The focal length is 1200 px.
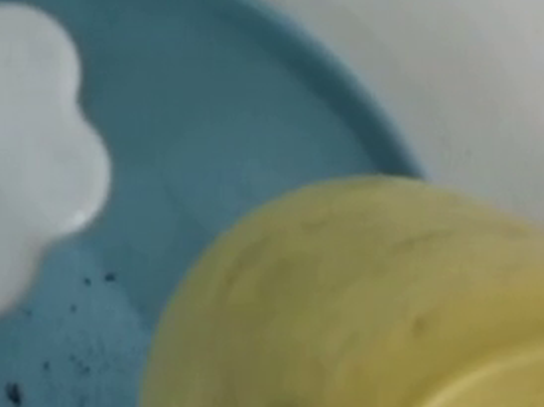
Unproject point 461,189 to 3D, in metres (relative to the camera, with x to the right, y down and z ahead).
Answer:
(0.043, -0.003, 0.281)

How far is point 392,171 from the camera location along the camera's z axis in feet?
0.890

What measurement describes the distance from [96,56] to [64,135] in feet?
0.479

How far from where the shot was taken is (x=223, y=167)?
266 mm

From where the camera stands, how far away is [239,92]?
10.53 inches

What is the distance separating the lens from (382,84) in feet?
0.913

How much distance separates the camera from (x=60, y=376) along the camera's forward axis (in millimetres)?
260

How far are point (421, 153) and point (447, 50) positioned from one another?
0.025 metres

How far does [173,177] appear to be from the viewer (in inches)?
10.42

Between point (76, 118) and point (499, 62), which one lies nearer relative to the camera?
point (76, 118)

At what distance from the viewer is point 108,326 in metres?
0.262

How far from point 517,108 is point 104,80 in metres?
0.096

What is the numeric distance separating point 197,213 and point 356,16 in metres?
0.058

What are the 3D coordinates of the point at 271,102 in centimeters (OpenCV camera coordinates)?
(0.0, -2.3, 26.9)

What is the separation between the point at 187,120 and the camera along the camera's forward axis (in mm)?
265

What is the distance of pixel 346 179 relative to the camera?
0.866 ft

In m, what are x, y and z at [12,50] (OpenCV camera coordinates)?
(-0.025, -0.015, 0.116)

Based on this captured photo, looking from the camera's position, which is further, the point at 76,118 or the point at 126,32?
the point at 126,32

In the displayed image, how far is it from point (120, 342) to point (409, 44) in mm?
95
